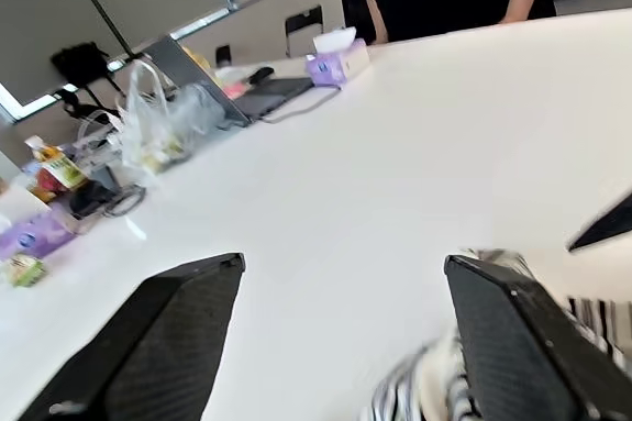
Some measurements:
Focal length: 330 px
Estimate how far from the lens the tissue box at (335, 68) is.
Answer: about 75.2 centimetres
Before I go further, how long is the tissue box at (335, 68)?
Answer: about 14.4 centimetres
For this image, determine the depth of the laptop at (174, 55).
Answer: about 72.2 centimetres
